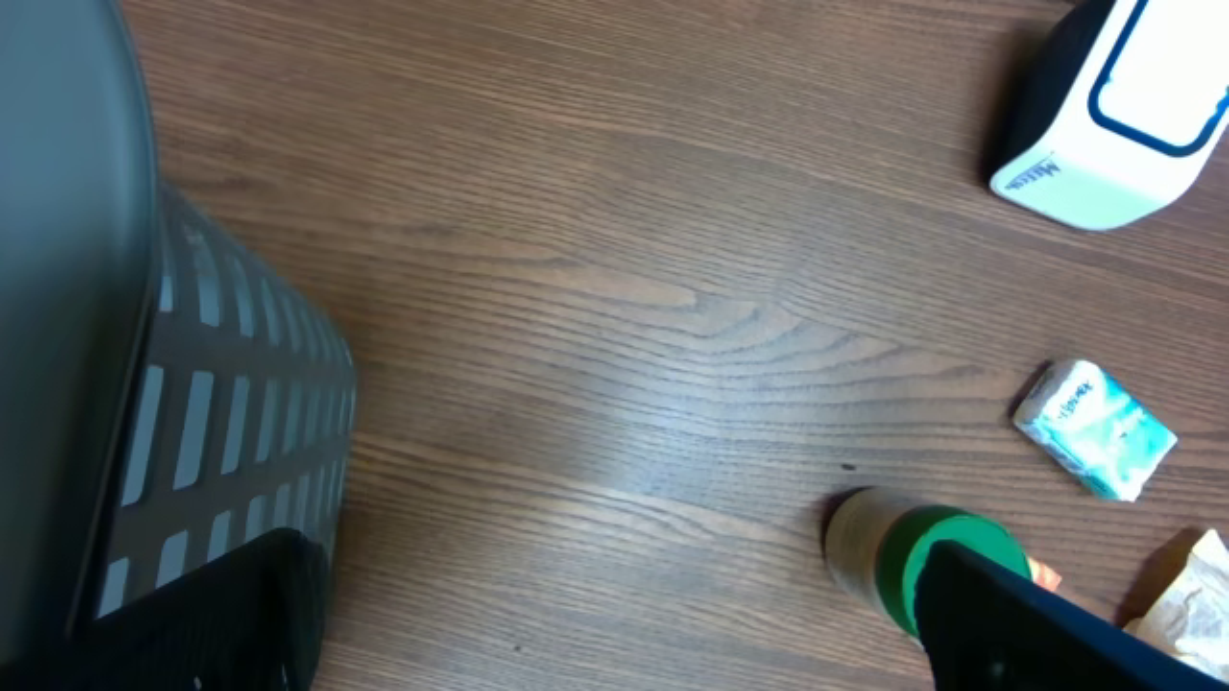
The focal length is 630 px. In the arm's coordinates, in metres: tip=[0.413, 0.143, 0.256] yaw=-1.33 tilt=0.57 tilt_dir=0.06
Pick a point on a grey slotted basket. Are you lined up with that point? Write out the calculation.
Grey slotted basket: pixel (240, 421)
Spot straight below the gripper: (560, 451)
Gap right in the image: about -0.095 m
Gap up in the image: about 0.019 m
Image right, in the arm's axes = (cos(yaw), sin(yaw)) = (cos(-1.33), sin(-1.33)) = (0.238, -0.971)
Image up, in the arm's axes = (-sin(yaw), cos(yaw)) = (0.971, 0.238)
Move = gap right * image right + gap up * image up = -0.095 * (0.238, -0.971) + 0.019 * (0.971, 0.238) = (-0.004, 0.097) m
Target = tip + move = (0.413, 0.143) + (-0.004, 0.097) = (0.409, 0.240) m
Length of the move = sqrt((-0.004)^2 + 0.097^2) = 0.097 m
Lined up (within 0.02 m)? 0.097 >= 0.02, so no
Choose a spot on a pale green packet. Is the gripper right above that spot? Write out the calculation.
Pale green packet: pixel (1082, 415)
Spot straight below the gripper: (560, 451)
Gap right in the image: about 0.302 m
Gap up in the image: about 0.024 m
Image right, in the arm's axes = (cos(yaw), sin(yaw)) = (cos(-1.33), sin(-1.33)) = (0.238, -0.971)
Image up, in the arm's axes = (-sin(yaw), cos(yaw)) = (0.971, 0.238)
Move = gap right * image right + gap up * image up = 0.302 * (0.238, -0.971) + 0.024 * (0.971, 0.238) = (0.095, -0.288) m
Target = tip + move = (0.413, 0.143) + (0.095, -0.288) = (0.508, -0.145) m
Length of the move = sqrt(0.095^2 + (-0.288)^2) = 0.303 m
Lined up (within 0.02 m)? 0.303 >= 0.02, so no
